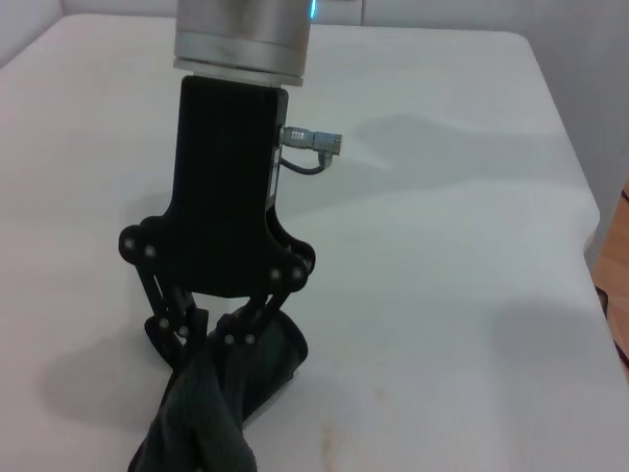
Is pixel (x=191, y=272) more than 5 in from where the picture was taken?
Yes.
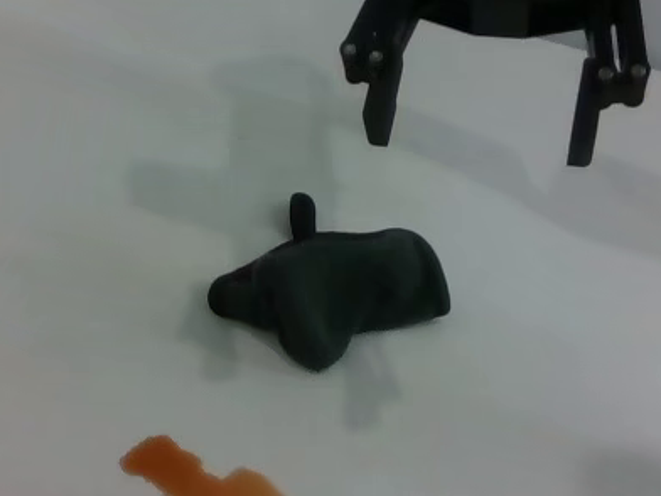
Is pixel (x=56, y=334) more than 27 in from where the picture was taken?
No.
